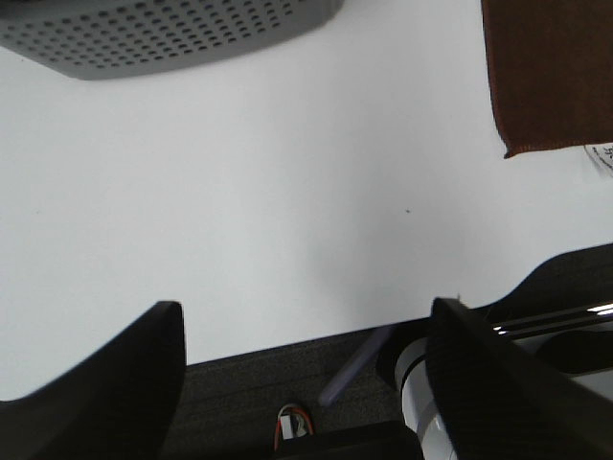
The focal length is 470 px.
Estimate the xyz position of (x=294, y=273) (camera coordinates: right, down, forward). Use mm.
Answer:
(-7, 47, 343)

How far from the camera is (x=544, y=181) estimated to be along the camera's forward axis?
0.33 m

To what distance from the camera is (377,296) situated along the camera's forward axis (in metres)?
0.34

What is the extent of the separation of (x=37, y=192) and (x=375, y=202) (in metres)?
0.26

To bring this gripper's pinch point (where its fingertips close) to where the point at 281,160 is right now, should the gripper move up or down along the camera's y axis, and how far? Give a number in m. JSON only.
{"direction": "up", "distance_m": 0.068}

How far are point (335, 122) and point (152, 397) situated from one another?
0.27 m

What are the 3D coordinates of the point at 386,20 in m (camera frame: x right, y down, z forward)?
(0.059, -0.137, 0.346)

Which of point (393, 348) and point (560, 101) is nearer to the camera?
point (560, 101)

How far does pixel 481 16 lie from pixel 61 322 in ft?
1.25

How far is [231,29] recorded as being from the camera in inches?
11.85

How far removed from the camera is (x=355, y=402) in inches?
40.17

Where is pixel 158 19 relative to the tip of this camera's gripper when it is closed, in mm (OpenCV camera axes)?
(-83, -140, 151)

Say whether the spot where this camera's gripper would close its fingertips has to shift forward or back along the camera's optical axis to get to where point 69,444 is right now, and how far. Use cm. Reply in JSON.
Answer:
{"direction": "back", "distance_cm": 5.7}

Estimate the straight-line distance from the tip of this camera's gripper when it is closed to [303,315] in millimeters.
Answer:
225

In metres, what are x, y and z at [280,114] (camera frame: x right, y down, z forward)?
(-0.018, -0.070, 0.351)

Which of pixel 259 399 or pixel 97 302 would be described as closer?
pixel 97 302

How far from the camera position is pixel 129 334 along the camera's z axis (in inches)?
3.81

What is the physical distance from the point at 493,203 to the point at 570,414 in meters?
0.28

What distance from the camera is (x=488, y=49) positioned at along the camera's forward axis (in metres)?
0.34

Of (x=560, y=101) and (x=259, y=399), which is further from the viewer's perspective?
(x=259, y=399)

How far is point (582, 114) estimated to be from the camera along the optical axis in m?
0.33

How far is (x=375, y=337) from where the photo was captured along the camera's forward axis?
0.90m

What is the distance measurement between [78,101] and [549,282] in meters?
0.96

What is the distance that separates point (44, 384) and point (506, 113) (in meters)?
0.39

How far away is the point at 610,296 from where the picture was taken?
98.4 centimetres
